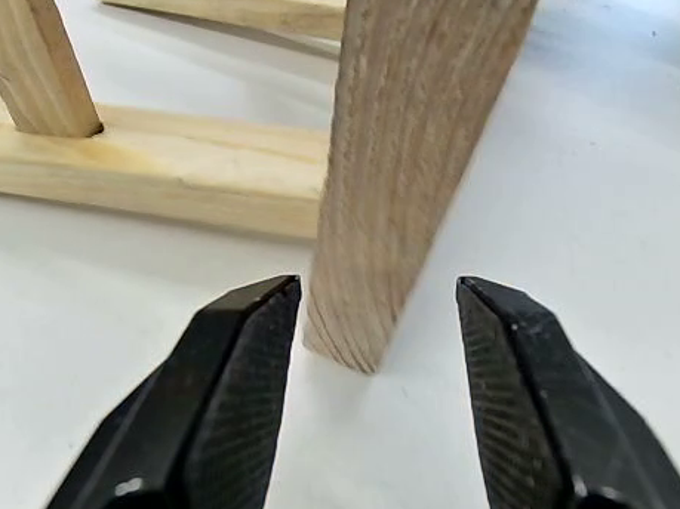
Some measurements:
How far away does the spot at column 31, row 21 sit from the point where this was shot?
14.1 centimeters.
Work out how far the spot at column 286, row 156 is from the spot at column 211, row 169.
2.5 centimeters.
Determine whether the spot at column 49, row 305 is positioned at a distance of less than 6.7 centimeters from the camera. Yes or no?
No.
